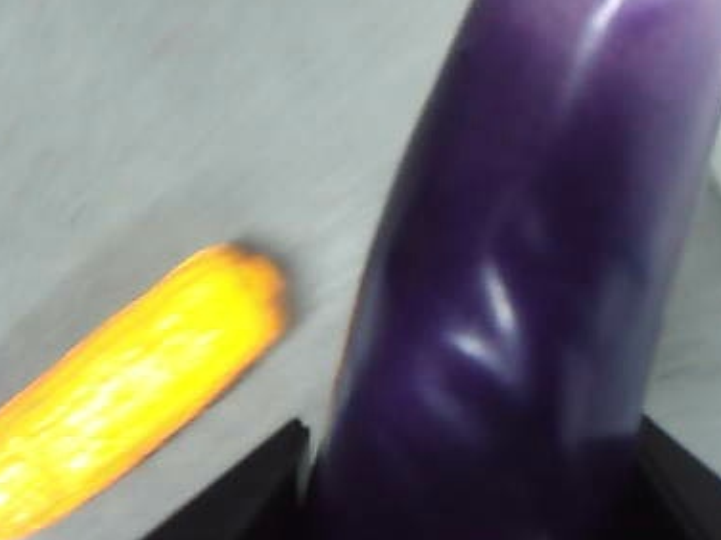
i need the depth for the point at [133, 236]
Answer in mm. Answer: 351mm, roughly.
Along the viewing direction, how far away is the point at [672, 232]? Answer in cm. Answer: The depth is 9.2cm.
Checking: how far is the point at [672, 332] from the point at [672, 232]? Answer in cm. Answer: It's about 33.7cm.
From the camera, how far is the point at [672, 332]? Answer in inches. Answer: I'd say 16.0in.
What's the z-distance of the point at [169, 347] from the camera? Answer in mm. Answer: It's about 312mm away.
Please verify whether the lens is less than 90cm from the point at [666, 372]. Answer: Yes.
